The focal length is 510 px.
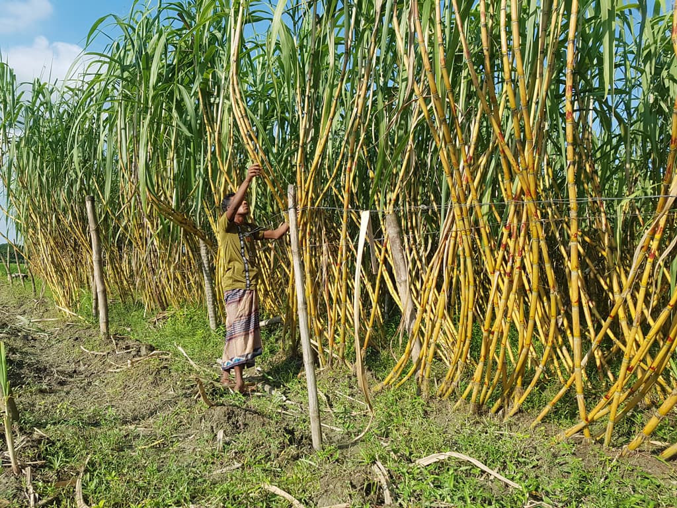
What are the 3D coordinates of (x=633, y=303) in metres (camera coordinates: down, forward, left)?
(0.17, 1.76, -1.02)

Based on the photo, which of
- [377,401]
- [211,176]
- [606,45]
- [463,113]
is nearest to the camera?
[606,45]

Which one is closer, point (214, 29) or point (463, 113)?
point (463, 113)

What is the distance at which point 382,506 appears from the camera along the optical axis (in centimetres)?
148

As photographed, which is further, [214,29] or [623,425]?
[214,29]

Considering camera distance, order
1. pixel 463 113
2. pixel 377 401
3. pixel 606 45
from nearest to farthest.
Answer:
pixel 606 45 → pixel 463 113 → pixel 377 401

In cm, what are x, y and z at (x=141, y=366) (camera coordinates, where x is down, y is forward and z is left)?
(62, 281, 109)

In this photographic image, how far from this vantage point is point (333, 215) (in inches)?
106

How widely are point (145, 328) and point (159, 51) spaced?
2.00 m

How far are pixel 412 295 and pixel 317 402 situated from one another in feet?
2.12

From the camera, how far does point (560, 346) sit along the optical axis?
6.49 feet

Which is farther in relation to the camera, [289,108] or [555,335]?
[289,108]

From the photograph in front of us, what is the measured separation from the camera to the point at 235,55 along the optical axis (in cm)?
205

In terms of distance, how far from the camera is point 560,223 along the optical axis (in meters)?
2.06

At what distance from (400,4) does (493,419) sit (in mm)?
1608

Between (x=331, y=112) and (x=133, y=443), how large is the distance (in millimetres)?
1467

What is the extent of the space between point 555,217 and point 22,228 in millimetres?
4651

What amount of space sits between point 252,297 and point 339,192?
2.24 feet

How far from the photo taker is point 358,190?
254cm

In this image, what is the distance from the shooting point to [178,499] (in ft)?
5.05

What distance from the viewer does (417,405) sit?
2.05 m

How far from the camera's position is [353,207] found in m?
2.52

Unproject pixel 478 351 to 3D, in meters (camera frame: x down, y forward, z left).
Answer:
(0.50, 2.62, -0.72)
